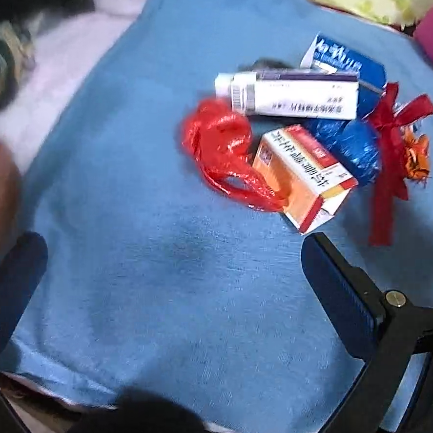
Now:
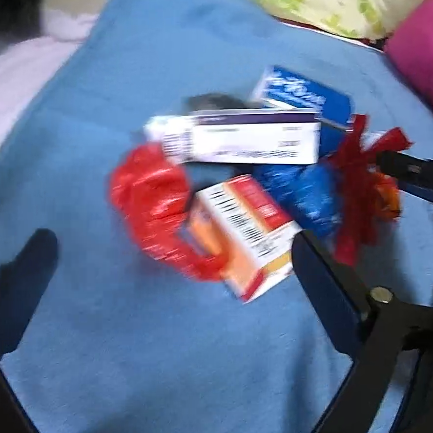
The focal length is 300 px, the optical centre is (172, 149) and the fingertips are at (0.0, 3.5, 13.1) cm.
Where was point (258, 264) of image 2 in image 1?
[316, 192]
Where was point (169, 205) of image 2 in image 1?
[235, 147]
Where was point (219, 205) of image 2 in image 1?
[280, 146]
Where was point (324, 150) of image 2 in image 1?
[362, 110]
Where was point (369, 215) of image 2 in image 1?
[401, 171]
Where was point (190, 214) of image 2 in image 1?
[255, 154]
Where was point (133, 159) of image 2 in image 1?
[201, 109]
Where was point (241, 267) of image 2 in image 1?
[301, 197]
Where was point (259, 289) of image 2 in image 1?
[315, 220]
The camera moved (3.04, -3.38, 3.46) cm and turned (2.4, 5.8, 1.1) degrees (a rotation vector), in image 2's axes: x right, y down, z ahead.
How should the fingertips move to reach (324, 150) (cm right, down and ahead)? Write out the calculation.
Match in image 1: (362, 110)
Lens distortion: too large to triangulate
Depth by eye ≈ 25.3 cm
Right of the camera ≈ 14.1 cm
Down from the camera ≈ 0.1 cm
From the fingertips = (right, down, depth) - fingertips = (14.1, 0.1, 25.3) - (0.0, 3.5, 13.1) = (14.1, -3.4, 12.2) cm
Is that point where the fingertips would close? no
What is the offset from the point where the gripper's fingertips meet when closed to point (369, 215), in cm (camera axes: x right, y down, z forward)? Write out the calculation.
Match in image 1: (401, 171)
Lens distortion: too large to triangulate
Depth by eye ≈ 24.7 cm
Right of the camera ≈ 19.7 cm
Down from the camera ≈ 6.6 cm
From the fingertips = (right, down, depth) - fingertips = (19.7, 6.6, 24.7) - (0.0, 3.5, 13.1) = (19.7, 3.1, 11.6) cm
Is that point where the fingertips would close? no
